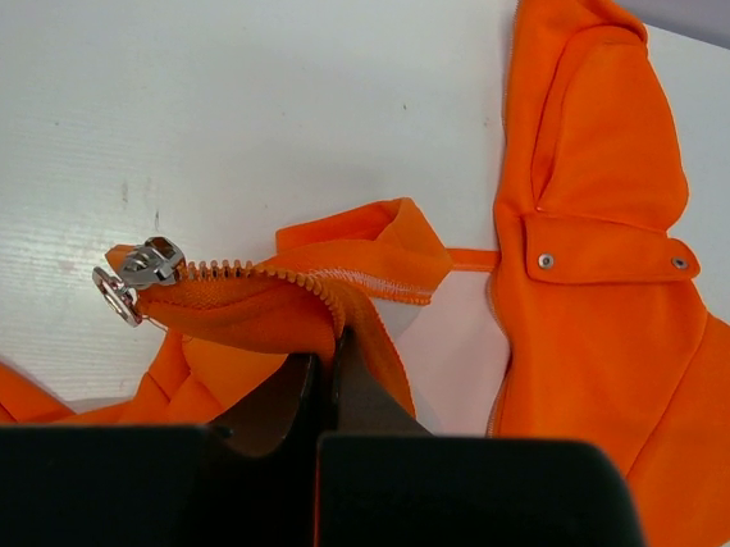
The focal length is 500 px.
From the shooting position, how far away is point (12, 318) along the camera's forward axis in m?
0.326

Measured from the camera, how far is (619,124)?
1.467ft

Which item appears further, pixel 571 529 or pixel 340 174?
pixel 340 174

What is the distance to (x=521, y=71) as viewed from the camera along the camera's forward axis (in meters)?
0.439

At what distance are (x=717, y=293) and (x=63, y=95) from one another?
2.108ft

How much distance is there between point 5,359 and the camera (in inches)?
12.73

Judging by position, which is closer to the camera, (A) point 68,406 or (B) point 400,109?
(A) point 68,406

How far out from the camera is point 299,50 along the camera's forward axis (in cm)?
40.1

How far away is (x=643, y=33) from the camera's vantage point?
45.6cm

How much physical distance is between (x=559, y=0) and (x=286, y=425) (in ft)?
1.511

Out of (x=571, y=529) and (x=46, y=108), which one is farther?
(x=46, y=108)

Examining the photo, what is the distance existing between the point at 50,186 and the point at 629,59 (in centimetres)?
48.5

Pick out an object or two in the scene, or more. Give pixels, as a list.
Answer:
- silver slider (136, 273)

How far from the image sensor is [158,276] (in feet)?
0.408

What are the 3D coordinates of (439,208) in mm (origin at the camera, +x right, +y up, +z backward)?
(65, 56, -437)

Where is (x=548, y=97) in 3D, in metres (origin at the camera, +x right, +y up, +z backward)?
(0.158, 0.151, -0.436)

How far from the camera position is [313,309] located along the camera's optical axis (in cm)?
13.7
